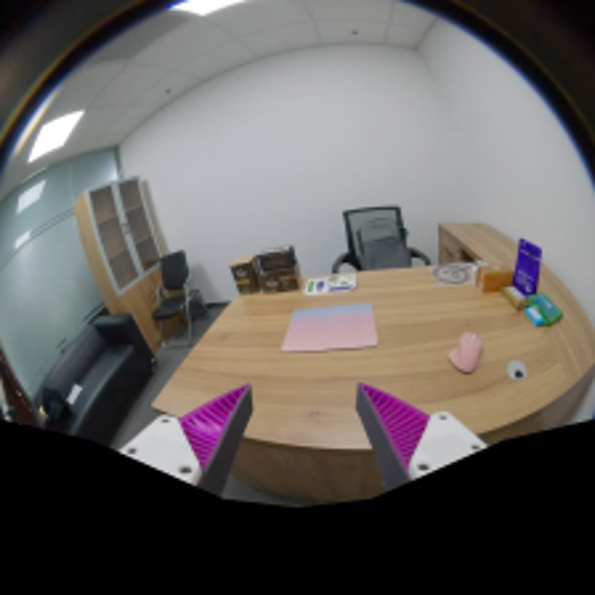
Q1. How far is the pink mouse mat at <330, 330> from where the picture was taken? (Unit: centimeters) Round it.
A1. Roughly 66 cm.

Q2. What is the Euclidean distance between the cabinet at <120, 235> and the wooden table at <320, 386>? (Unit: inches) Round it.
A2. approx 93 in

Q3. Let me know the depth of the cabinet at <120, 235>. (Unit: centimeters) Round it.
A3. Roughly 176 cm from the viewpoint.

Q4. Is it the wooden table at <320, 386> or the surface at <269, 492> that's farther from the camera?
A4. I'd go with the surface at <269, 492>.

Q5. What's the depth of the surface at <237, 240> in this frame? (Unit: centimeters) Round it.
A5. The depth is 222 cm.

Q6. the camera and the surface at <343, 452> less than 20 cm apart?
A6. nope

